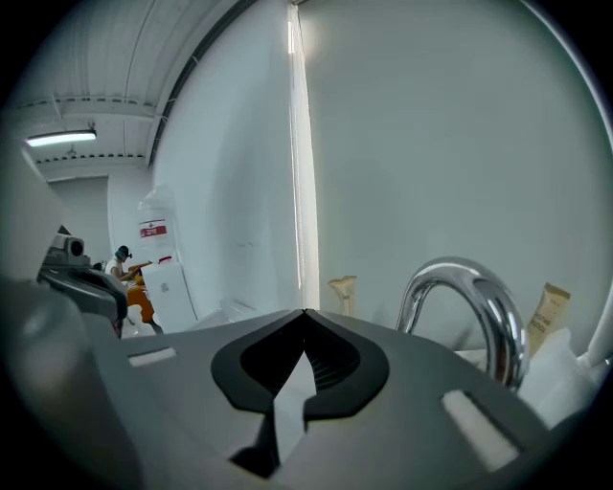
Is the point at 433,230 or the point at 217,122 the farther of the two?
the point at 217,122

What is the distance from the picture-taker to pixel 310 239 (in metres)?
0.426

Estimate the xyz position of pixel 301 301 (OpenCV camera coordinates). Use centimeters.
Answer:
(-1.9, 18.4, 41.2)

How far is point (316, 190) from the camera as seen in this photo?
40.6 cm

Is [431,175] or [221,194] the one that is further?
[221,194]

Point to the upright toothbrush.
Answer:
(342,292)

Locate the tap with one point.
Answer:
[495, 316]

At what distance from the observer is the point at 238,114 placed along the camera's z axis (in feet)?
1.037

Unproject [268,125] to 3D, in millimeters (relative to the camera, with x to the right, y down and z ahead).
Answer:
(-92, -271, 283)

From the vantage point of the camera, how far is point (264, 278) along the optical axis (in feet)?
1.127

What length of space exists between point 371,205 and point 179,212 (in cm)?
99.3

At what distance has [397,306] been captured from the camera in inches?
13.10

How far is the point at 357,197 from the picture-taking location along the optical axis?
1.154 ft

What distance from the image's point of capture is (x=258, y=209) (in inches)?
12.53

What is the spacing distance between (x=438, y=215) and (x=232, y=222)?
525mm

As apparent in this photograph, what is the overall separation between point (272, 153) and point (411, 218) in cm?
35.8

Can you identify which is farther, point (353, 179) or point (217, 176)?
point (217, 176)

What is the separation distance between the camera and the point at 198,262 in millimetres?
593

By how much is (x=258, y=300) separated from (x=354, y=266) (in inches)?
11.14
